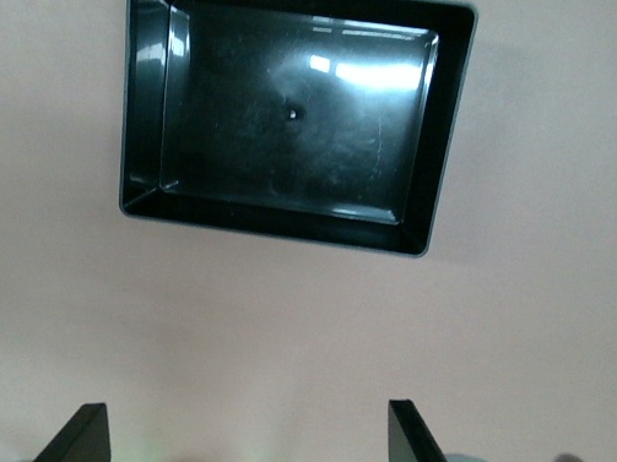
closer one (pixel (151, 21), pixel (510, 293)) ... pixel (151, 21)
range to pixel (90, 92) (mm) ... 554
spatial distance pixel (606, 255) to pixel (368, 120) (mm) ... 324
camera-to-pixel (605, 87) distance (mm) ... 530
